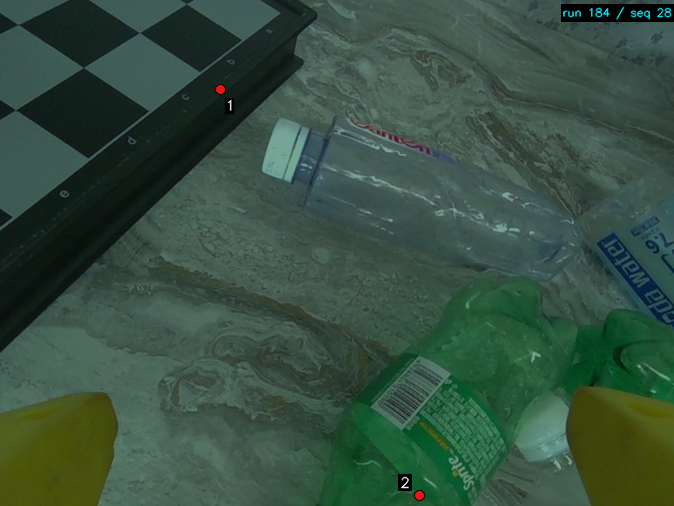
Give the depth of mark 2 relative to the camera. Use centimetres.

Close to 16.6 cm.

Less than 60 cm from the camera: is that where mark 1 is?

Yes.

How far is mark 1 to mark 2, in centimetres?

Roughly 21.1 cm in a straight line.

